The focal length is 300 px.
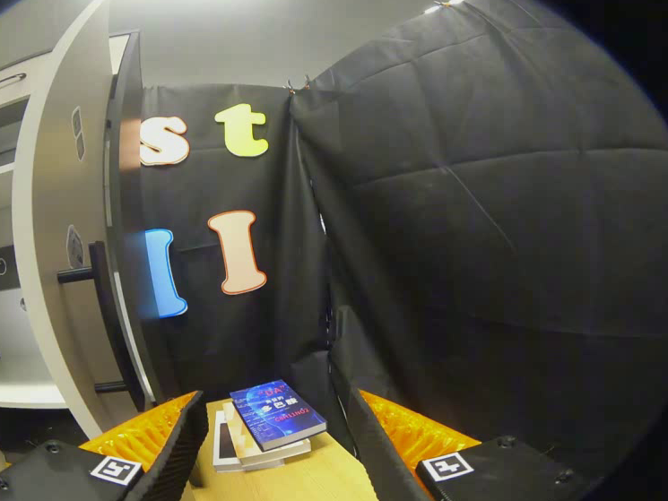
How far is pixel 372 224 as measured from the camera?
81.9 cm

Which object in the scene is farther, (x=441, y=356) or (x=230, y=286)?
(x=230, y=286)

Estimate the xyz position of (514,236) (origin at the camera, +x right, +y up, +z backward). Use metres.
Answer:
(0.358, 0.040, -0.489)

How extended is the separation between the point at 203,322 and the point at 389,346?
0.599 meters

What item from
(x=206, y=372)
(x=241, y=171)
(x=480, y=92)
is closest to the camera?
(x=480, y=92)

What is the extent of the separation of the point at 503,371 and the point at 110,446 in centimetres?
69.4

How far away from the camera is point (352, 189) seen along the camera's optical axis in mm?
858

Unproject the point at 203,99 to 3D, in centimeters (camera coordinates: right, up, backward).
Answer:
(-46.5, 68.3, -89.7)

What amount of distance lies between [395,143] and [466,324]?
526 mm

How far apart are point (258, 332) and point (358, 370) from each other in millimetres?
385

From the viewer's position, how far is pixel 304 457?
1.663ft

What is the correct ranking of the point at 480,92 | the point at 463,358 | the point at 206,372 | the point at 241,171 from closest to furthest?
the point at 480,92 → the point at 463,358 → the point at 206,372 → the point at 241,171

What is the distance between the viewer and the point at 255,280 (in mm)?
946

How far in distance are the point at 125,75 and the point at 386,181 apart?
648 millimetres

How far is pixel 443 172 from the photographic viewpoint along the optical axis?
1.971ft

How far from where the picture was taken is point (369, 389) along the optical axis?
884mm

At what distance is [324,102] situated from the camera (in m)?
0.917

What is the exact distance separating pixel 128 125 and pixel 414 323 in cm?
82.1

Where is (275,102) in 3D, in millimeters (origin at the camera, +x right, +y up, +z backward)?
(-213, 726, -1073)

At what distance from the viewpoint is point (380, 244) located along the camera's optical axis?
0.810m

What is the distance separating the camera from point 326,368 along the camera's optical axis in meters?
0.982

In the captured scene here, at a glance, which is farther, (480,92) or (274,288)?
(274,288)

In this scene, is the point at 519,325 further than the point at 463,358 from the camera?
No
